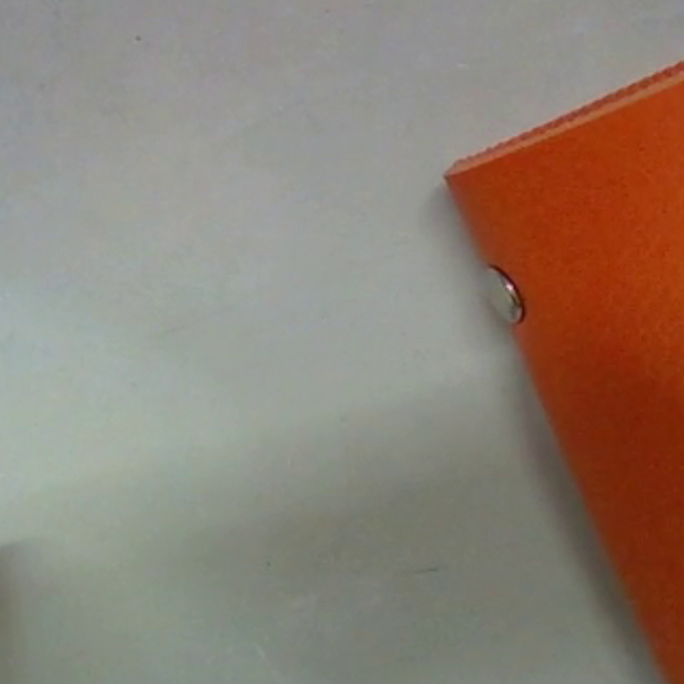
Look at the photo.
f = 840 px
Along the gripper's pointing direction, would the small metal rivet at pixel (501, 292) lie beyond a 2 centimetres advance?
no

The small metal rivet at pixel (501, 292), left or right of the fingertips, and how much? (Unit: cm)
1.1 right

